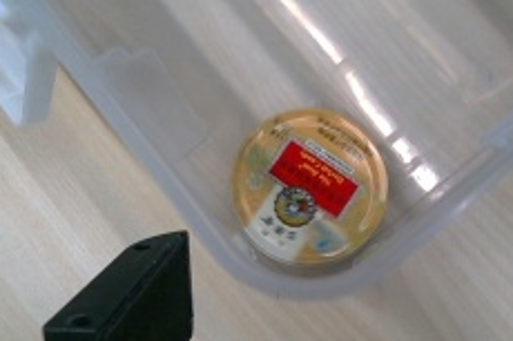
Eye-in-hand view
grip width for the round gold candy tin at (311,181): 6.9 cm.
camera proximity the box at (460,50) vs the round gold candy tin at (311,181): The round gold candy tin.
